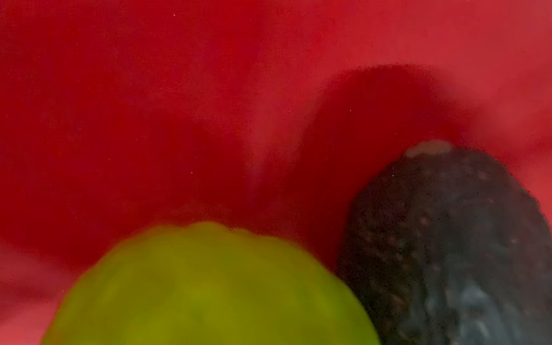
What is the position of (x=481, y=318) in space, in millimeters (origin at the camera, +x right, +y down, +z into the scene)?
(44, 30, 101)

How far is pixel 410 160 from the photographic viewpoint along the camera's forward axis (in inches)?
4.30

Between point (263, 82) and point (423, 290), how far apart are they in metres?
0.057

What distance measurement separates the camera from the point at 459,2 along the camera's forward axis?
0.101 m

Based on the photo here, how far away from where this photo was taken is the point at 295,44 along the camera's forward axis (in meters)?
0.099

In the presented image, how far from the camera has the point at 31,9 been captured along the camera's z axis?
0.065 meters

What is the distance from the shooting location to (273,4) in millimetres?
90

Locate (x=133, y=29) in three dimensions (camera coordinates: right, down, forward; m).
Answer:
(-0.026, -0.024, 0.076)

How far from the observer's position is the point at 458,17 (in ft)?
0.339

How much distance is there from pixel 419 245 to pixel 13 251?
0.096 meters

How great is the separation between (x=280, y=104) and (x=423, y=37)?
0.112 ft

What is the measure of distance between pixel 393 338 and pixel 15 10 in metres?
0.098

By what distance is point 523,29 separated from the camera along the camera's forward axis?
108 mm

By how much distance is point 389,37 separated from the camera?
104 millimetres

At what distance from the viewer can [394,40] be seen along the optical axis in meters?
0.105

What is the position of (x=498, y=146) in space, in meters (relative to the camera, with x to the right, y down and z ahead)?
(0.057, -0.006, 0.126)

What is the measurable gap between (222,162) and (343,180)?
3.5 centimetres

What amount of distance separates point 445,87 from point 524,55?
1.7 centimetres
